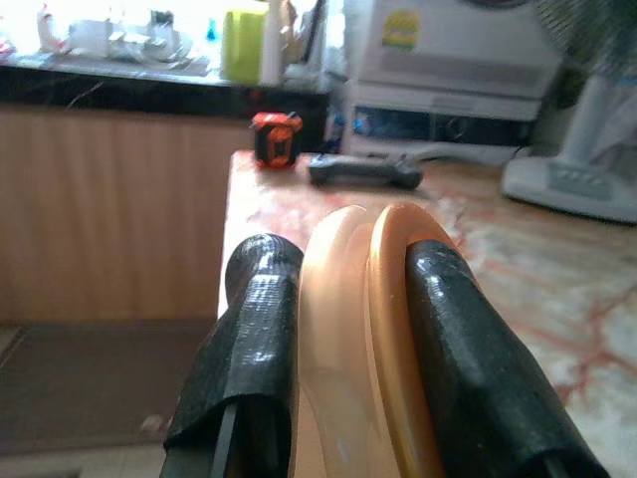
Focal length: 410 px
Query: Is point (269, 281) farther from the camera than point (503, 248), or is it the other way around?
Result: The more distant is point (503, 248).
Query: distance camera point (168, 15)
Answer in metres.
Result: 1.230 meters or so.
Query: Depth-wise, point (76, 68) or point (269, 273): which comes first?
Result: Point (269, 273) is nearer the lens.
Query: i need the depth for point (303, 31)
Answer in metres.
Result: Somewhere near 1.038 meters.
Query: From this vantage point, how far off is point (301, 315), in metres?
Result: Looks like 0.084 meters.
